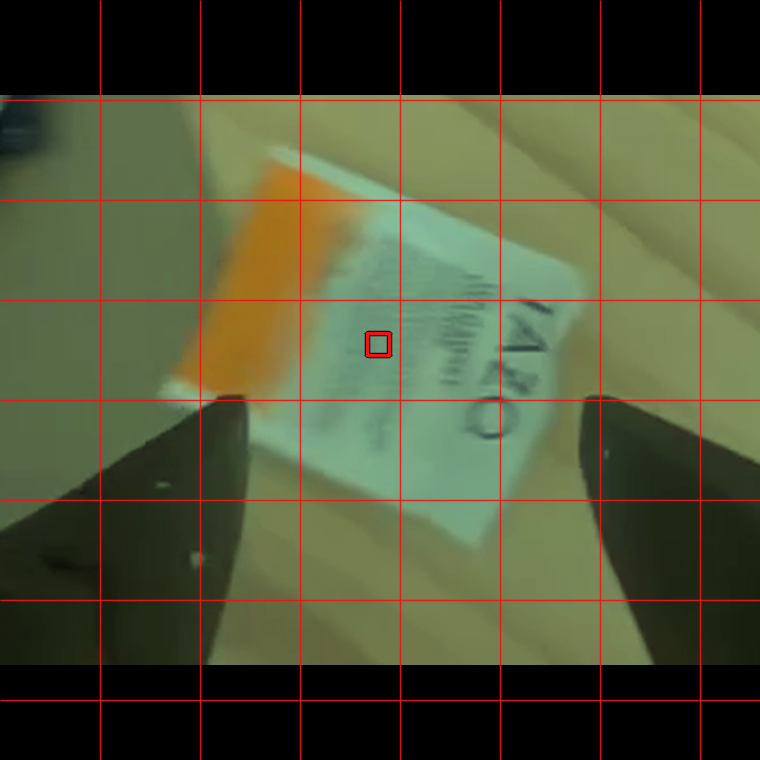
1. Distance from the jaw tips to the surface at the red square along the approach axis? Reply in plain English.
Along where the gripper points, the separation between its tips and the surface at the red square is 58 millimeters.
